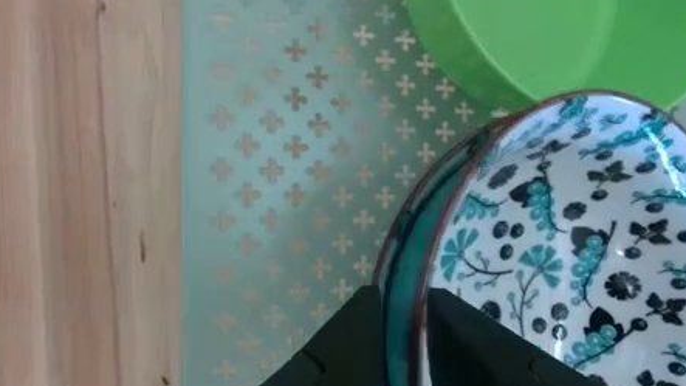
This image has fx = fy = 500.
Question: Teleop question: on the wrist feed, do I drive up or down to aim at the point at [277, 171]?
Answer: Shift up, then it points at the point at [277, 171].

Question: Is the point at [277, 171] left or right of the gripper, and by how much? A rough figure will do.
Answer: Roughly 0.04m left for the point at [277, 171].

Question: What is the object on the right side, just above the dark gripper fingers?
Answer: A floral-patterned bowl

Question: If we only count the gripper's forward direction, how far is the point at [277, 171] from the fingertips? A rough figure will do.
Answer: 0.06m or so.

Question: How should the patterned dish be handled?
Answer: Grip it gently but firmly by the rim, so it doesn't slip or chip.

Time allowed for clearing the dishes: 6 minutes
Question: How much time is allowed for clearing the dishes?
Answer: 6 minutes

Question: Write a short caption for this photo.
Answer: A gripper reaches toward dishes on a pale turquoise surface with cross-shaped holes, beside bare wood.

